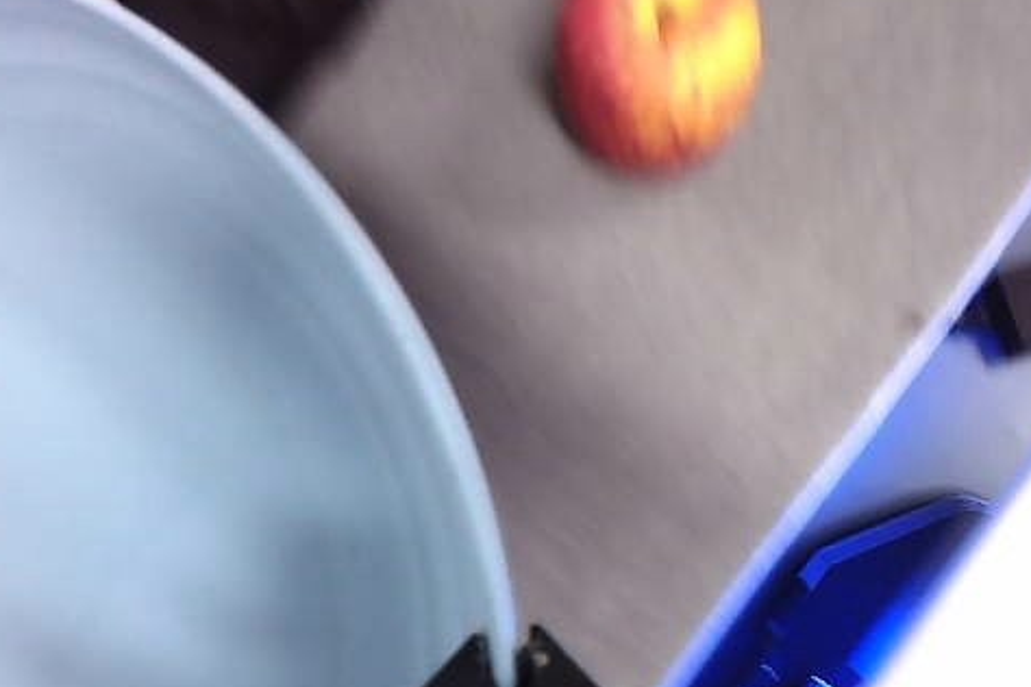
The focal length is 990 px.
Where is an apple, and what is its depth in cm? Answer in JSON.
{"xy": [660, 14], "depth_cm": 31.0}
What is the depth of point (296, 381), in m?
0.160
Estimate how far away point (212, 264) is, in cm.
15.7
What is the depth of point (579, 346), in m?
0.354
